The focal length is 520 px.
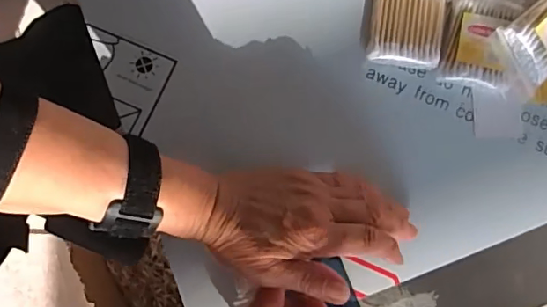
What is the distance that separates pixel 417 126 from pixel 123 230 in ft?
0.81

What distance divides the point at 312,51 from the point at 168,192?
0.18 metres

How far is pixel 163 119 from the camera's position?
0.42 meters

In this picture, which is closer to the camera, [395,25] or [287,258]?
[287,258]

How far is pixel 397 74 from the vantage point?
42.8 cm

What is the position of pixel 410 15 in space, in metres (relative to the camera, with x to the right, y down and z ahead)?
(0.110, -0.111, 0.418)

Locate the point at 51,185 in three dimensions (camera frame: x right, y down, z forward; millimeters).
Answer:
(-126, 18, 293)

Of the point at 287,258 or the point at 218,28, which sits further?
the point at 218,28

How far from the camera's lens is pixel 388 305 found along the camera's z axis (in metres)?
0.40

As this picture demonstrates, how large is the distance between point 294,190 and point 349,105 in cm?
10.4

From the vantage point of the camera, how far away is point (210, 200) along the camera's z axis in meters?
0.35

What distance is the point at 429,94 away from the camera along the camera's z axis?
42.8 centimetres

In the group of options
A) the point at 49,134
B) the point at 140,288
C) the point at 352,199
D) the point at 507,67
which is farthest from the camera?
the point at 140,288

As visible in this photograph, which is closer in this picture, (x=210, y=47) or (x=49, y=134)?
(x=49, y=134)

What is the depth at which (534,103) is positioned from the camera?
0.43 metres

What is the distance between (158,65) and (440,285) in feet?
0.94

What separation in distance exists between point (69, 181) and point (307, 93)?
0.21 m

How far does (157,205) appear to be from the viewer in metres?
0.33

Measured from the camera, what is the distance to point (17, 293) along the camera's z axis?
0.83m

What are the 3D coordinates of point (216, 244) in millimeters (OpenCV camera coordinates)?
(-38, 60, 347)

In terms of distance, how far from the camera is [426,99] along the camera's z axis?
428mm

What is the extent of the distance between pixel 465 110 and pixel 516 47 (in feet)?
0.20

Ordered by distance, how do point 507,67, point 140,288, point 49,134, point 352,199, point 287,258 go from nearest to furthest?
point 49,134
point 287,258
point 352,199
point 507,67
point 140,288
